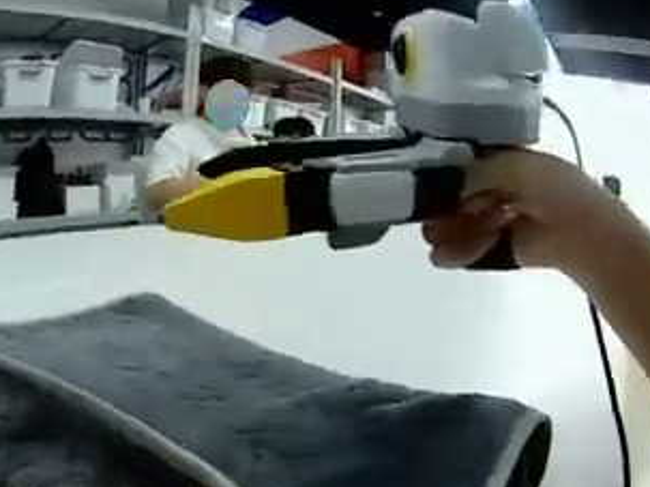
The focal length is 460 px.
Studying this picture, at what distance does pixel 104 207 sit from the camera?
2521mm

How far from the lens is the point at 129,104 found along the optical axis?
290.0 centimetres

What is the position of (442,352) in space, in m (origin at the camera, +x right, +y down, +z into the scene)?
(0.102, 0.089, 0.368)

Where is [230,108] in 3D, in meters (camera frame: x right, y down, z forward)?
(-0.341, -0.523, 1.658)

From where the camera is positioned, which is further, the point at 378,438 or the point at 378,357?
the point at 378,357

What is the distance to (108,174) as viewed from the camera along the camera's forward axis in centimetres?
254.0

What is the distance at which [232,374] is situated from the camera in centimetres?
25.9

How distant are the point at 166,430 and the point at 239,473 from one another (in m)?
0.047

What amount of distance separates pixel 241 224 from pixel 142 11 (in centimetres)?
346.9

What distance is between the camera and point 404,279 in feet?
2.191

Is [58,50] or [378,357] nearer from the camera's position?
[378,357]

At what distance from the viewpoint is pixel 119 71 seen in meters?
2.167

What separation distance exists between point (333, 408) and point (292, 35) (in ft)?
15.167

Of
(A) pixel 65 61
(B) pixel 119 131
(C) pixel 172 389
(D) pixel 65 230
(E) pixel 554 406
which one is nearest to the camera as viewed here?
(C) pixel 172 389

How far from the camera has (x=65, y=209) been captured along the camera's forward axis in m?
2.307

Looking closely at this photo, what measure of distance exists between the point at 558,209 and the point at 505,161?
0.034m

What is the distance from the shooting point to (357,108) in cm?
463.1

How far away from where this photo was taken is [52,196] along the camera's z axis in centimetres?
220.7

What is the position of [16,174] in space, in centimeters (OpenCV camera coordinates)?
(-163.4, -43.3, 203.1)

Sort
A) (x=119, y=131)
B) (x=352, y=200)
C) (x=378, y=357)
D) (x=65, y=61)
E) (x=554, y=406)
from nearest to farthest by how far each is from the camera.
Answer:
(x=352, y=200)
(x=554, y=406)
(x=378, y=357)
(x=65, y=61)
(x=119, y=131)

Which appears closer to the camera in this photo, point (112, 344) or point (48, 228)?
point (112, 344)

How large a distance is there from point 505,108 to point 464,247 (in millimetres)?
73

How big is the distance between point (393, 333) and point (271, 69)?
10.692 ft
